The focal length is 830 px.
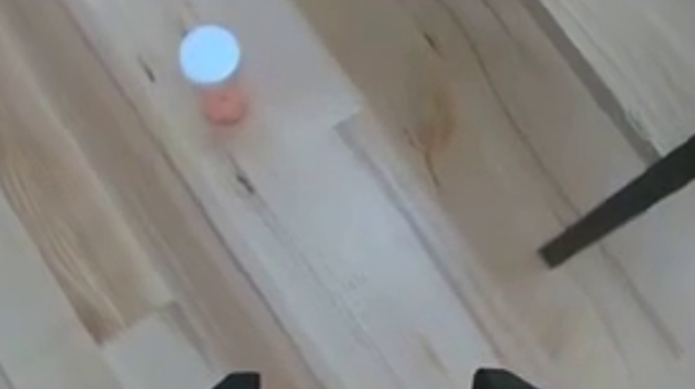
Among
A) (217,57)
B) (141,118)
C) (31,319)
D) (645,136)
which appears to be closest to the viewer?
(645,136)

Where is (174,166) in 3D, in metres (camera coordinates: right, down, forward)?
(-0.086, -0.014, 0.409)

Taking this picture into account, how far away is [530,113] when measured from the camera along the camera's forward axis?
422 mm

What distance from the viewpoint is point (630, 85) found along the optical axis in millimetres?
267

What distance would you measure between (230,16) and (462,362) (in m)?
0.208

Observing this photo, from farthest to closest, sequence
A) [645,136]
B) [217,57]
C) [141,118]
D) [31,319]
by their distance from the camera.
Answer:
[141,118], [31,319], [217,57], [645,136]

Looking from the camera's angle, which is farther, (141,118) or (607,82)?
(141,118)

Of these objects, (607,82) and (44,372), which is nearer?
(607,82)

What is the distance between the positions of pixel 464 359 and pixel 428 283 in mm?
40

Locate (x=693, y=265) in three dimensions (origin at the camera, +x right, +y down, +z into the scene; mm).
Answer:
(165, 35, 406)

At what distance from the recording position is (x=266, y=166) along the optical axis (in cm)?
41.1

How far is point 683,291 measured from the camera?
40.3cm

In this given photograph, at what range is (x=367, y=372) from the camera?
0.387 m

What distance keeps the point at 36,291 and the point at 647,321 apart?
0.961ft

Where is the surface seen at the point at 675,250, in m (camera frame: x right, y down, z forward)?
(0.157, 0.028, 0.408)

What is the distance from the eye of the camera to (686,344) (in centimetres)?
39.7

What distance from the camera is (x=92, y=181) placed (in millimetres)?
405

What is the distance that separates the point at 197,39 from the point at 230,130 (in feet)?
0.214

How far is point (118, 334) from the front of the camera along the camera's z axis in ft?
1.269

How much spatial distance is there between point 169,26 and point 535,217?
207mm

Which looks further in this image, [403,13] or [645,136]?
[403,13]

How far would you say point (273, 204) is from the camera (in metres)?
0.406

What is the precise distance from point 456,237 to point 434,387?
7.3cm
